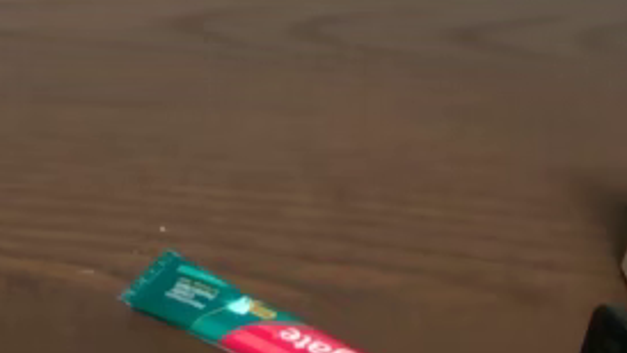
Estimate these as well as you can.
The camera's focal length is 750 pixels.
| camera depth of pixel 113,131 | 41.1 cm |
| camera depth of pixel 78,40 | 48.7 cm |
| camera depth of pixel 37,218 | 35.0 cm |
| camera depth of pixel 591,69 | 51.9 cm |
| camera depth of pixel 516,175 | 41.7 cm |
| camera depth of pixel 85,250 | 33.7 cm |
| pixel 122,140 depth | 40.4 cm |
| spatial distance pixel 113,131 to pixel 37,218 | 7.9 cm |
